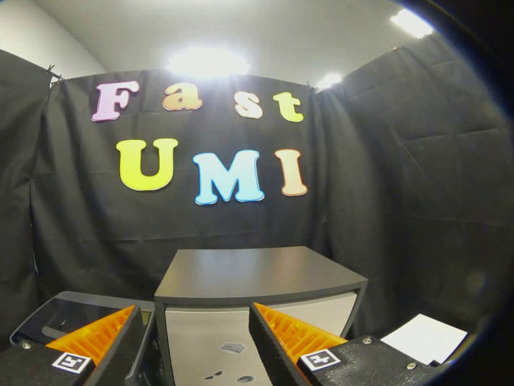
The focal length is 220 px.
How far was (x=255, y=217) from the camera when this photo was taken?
3.725 feet

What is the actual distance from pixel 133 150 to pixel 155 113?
0.281 m

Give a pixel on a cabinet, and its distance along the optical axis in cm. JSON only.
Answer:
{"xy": [258, 274], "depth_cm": 38.5}

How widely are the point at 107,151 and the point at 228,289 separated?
1043 millimetres

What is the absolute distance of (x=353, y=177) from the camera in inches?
42.22

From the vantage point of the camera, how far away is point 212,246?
1.069 m

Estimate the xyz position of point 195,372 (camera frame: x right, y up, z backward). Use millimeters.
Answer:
(-89, -401, -288)

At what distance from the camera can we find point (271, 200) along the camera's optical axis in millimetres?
1164

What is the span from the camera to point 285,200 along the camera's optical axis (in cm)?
118.0

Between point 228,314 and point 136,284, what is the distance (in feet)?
2.859

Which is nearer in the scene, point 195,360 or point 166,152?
point 195,360

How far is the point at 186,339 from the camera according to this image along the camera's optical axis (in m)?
0.279

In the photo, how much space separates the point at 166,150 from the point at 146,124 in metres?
0.214

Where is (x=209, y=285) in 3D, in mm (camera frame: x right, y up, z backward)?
(-71, -168, -323)

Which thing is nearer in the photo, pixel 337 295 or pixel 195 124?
pixel 337 295

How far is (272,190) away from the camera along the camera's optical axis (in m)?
1.173

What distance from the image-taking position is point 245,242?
3.644 feet

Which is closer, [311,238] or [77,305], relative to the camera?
[77,305]
